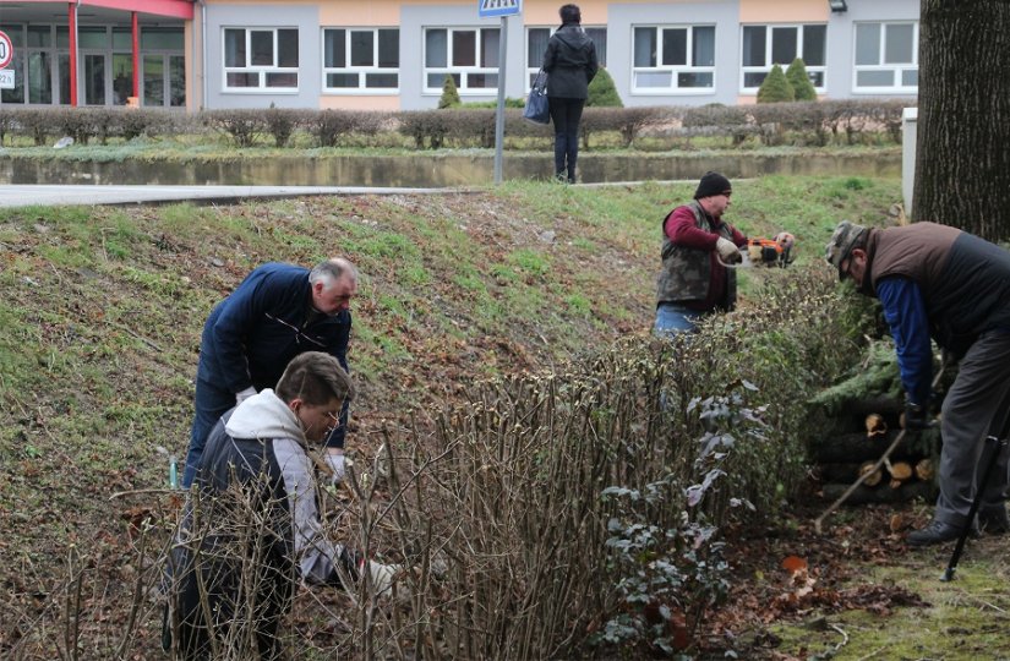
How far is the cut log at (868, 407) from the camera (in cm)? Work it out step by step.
Edges: (842, 407), (904, 406)
Real size ≈ 32.7 cm
Size in the image = √((904 - 842)² + (407 - 406)²) = 62 px
Focal length ≈ 1450 px
Depth = focal length · real size / size in the image = 1450 · 32.7 / 62 = 764.8 cm
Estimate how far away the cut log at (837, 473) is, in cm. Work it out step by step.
Edges: (818, 471), (861, 471)
Real size ≈ 23.2 cm
Size in the image = 861 - 818 = 43 px
Depth = focal length · real size / size in the image = 1450 · 23.2 / 43 = 782.3 cm
